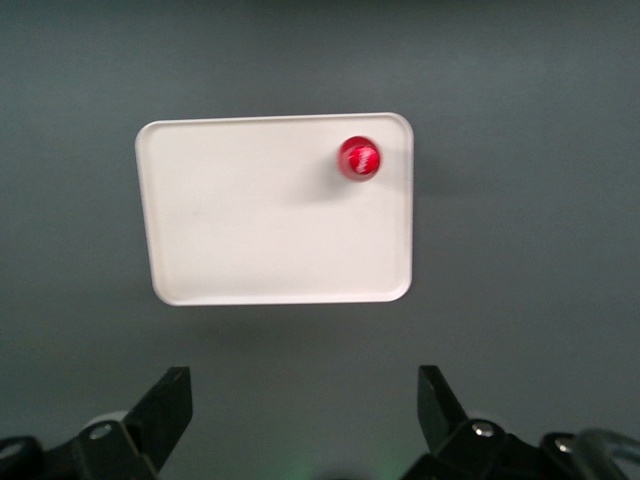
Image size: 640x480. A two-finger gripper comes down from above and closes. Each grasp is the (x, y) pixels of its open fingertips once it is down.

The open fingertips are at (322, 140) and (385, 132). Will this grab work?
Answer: No

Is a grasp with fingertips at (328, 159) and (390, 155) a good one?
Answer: Yes

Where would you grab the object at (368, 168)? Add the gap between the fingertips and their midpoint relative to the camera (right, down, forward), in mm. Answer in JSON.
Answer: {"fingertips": [[332, 148], [385, 168]], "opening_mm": 76, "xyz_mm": [46, -110, 515]}

